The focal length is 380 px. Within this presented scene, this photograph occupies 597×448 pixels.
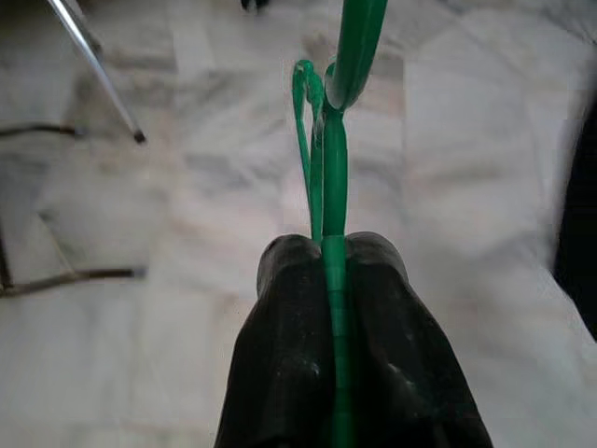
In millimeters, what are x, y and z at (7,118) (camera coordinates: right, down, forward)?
(-758, -275, 959)

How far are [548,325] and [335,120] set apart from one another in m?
0.886

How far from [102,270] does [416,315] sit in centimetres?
78.8

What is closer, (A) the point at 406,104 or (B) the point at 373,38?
(B) the point at 373,38

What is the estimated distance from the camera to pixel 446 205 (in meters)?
0.834

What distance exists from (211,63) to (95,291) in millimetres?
664

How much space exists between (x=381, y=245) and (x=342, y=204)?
0.013m

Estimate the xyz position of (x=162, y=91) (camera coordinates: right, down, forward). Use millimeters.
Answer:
(-371, -355, 992)

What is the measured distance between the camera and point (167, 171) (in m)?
0.876

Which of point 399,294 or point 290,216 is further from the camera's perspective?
point 290,216

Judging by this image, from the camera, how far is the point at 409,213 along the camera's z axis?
2.711 feet

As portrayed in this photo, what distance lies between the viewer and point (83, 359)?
0.754 metres

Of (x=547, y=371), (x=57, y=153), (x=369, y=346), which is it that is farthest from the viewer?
(x=57, y=153)

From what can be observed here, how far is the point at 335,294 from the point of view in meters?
0.074

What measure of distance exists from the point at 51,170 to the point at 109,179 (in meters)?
0.149

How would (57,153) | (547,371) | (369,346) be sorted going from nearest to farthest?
1. (369,346)
2. (547,371)
3. (57,153)

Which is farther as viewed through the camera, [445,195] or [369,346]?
[445,195]

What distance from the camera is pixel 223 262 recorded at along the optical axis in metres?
0.791

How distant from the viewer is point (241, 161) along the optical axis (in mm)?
883

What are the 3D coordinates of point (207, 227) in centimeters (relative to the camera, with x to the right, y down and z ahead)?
(-20.7, 0.5, 81.9)

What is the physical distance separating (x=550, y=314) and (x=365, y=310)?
89.5cm

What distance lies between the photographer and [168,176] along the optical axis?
2.849 ft

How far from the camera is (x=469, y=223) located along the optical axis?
82.2cm
